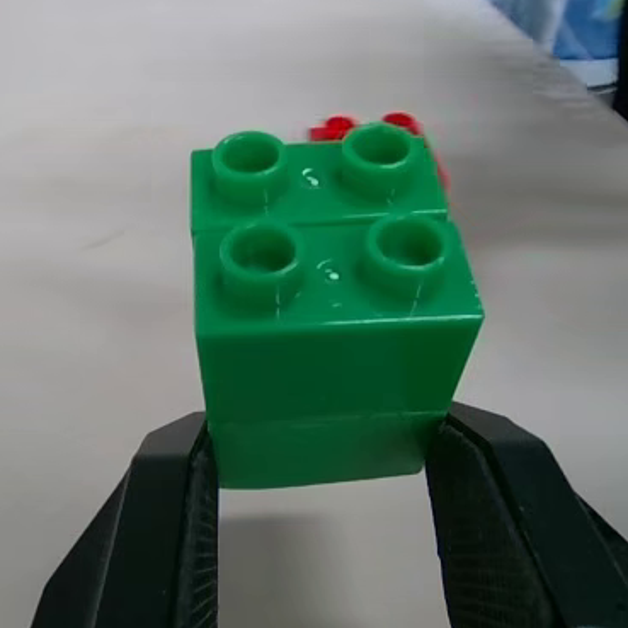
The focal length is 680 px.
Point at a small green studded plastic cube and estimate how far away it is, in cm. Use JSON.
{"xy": [341, 315], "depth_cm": 7.7}
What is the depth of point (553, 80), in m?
0.273
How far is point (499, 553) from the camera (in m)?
0.069
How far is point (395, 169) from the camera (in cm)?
8.6
